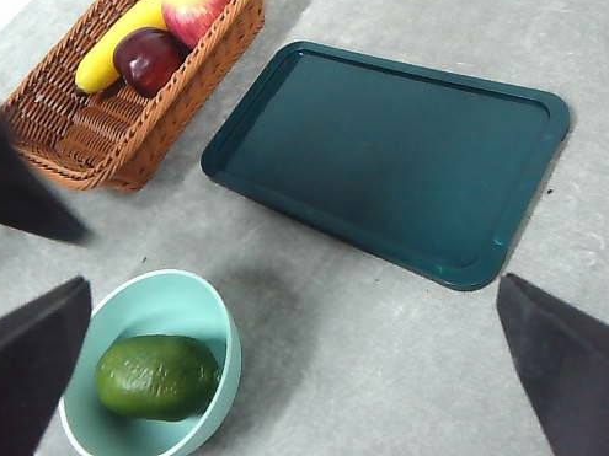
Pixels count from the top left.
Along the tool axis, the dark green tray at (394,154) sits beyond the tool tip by 29.0cm.
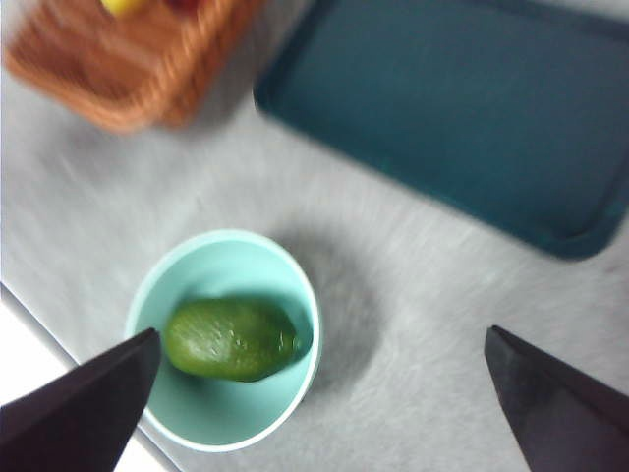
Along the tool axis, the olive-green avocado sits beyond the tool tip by 10.7cm.
